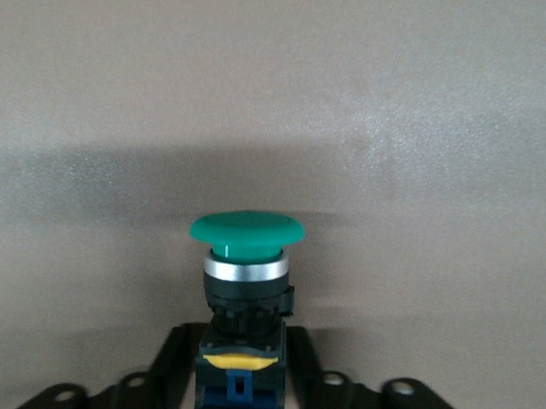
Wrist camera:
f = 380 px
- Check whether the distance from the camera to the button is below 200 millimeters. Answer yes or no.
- yes
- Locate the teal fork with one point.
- No teal fork in view, so I can't say.
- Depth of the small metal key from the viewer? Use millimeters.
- I don't see the small metal key anywhere in the frame.
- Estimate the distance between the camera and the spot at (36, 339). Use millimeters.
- 160 millimeters
